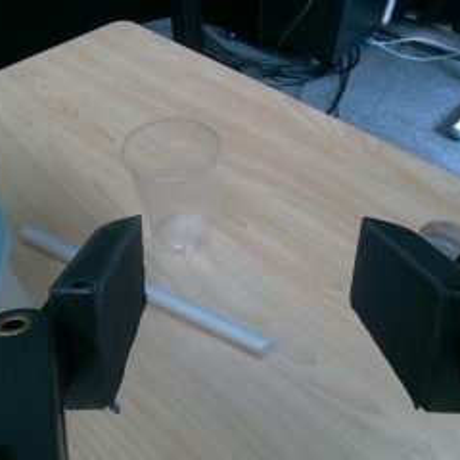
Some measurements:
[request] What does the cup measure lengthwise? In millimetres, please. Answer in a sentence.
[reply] The length of the cup is about 103 mm.
